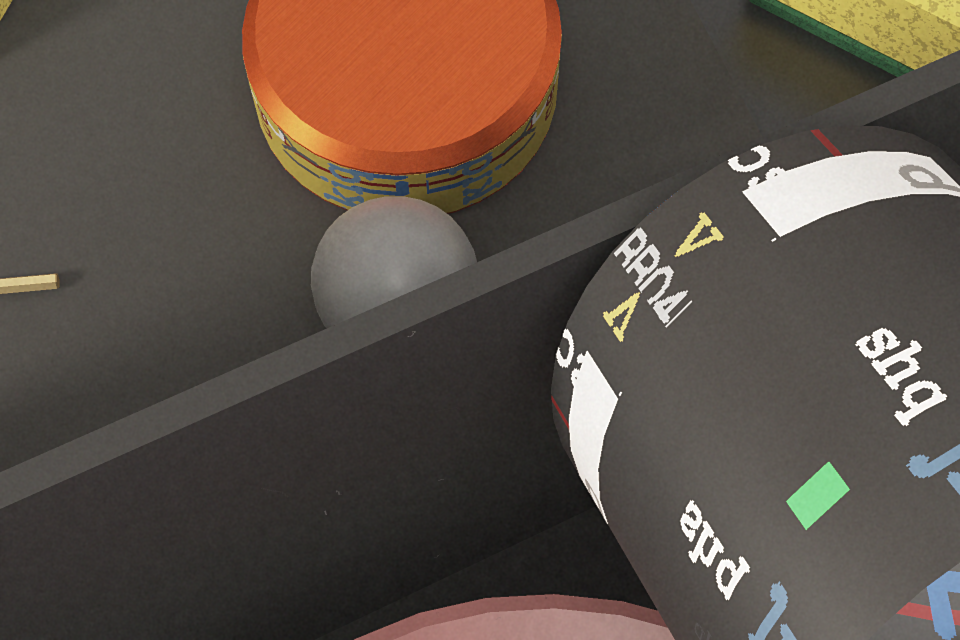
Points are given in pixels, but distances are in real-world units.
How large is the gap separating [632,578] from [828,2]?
0.170 meters

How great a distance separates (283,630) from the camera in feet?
1.199

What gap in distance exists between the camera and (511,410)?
298mm

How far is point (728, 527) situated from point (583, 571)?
0.619 ft

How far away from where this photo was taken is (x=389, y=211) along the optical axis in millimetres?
389

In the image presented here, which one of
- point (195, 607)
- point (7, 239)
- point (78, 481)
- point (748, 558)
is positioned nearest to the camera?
point (748, 558)

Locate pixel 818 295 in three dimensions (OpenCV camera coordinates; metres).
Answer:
(0.046, -0.003, 0.214)

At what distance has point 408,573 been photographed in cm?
37.2

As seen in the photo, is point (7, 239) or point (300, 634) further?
point (7, 239)

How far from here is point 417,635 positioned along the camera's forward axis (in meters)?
0.296

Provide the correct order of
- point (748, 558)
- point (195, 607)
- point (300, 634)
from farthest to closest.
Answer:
point (300, 634) → point (195, 607) → point (748, 558)

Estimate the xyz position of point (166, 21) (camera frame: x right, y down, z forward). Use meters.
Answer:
(-0.091, -0.087, 0.458)

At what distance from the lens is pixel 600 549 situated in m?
0.396

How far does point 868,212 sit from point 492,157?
0.648ft

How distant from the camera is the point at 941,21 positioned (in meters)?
0.420

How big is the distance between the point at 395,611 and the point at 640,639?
103 millimetres

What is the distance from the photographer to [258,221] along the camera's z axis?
0.433 metres

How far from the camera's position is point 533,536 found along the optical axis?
1.304ft

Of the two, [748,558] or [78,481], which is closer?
[748,558]

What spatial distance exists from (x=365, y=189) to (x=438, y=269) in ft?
0.136

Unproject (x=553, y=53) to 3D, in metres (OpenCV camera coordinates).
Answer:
(0.019, -0.070, 0.416)

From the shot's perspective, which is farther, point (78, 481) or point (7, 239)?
point (7, 239)

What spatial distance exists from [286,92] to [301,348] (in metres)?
0.184
